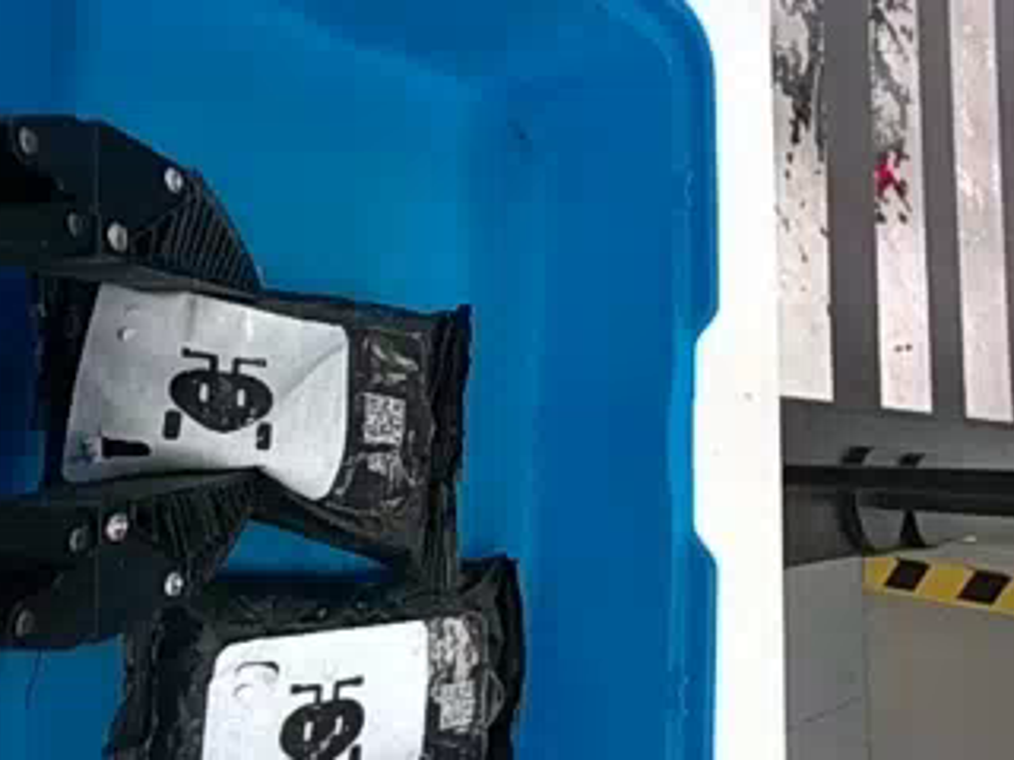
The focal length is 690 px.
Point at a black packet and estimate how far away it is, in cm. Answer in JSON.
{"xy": [270, 669], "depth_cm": 18.5}
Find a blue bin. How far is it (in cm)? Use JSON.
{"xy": [451, 150], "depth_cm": 27.4}
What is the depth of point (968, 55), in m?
2.944
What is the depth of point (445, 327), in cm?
20.9
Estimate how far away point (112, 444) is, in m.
0.163
